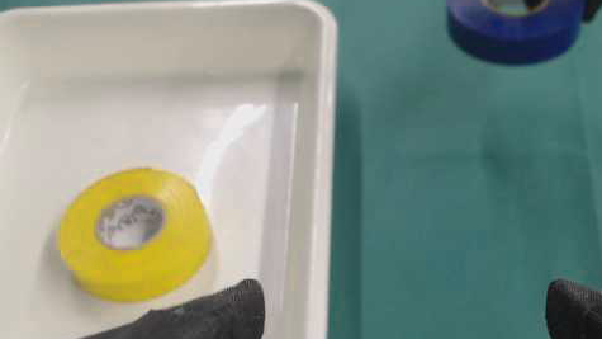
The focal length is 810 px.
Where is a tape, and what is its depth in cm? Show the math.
Location: (136, 231)
Edge pixels: (70, 268), (200, 202)
Size in pixels = √((200 − 70)² + (268 − 202)²) = 146 px
Physical size ≈ 7.2 cm
Distance from the camera = focal length × physical size / size in pixels = 810 × 7.2 / 146 = 39.9 cm
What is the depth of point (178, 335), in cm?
12.2
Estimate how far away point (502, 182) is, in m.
0.454
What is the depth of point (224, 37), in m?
0.496
